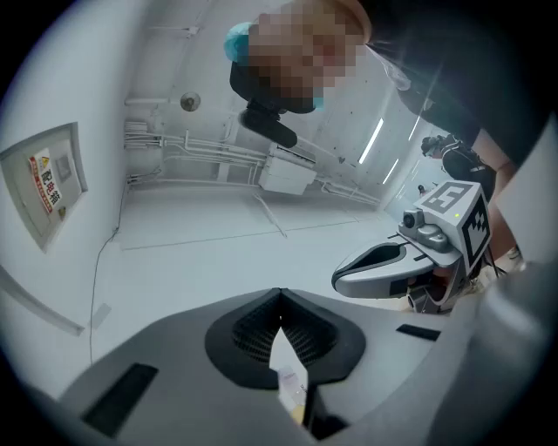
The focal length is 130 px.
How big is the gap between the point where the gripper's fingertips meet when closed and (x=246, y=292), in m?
0.95

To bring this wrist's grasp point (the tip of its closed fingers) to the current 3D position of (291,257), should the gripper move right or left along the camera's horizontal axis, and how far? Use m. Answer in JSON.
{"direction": "right", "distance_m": 0.125}

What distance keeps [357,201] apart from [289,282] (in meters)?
4.72

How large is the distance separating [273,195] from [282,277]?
5.495 ft

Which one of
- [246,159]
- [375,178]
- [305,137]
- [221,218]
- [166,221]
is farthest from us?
[375,178]

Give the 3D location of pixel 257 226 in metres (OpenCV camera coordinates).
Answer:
(-0.257, 0.025, 1.559)

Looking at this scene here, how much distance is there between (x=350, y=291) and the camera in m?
0.12

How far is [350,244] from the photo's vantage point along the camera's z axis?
6.696ft

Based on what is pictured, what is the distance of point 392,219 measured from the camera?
4.75 m

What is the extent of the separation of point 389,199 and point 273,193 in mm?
5751

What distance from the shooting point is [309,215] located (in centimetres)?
230.6

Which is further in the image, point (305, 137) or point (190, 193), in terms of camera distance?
point (305, 137)

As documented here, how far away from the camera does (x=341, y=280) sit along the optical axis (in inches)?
5.00

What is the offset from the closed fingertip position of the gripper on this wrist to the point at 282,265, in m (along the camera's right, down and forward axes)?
(0.029, 0.340, 1.130)

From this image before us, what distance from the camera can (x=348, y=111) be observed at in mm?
2241

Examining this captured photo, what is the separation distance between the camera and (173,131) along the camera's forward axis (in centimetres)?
108.7

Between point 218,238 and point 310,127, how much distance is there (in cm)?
259.0

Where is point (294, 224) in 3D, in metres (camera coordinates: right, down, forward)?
(0.220, -0.007, 1.891)

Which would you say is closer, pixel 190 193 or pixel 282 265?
pixel 282 265

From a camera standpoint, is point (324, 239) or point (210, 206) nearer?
point (210, 206)

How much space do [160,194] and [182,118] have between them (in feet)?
3.21

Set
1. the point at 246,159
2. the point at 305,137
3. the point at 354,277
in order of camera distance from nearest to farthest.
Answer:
1. the point at 354,277
2. the point at 246,159
3. the point at 305,137

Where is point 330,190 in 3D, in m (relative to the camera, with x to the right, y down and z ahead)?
(1.122, -0.750, 2.692)

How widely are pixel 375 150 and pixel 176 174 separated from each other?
5.60 meters

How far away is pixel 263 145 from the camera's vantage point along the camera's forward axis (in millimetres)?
2039

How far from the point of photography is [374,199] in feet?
14.31

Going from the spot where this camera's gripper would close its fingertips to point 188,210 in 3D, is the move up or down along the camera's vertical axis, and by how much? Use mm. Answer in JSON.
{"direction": "up", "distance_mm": 221}
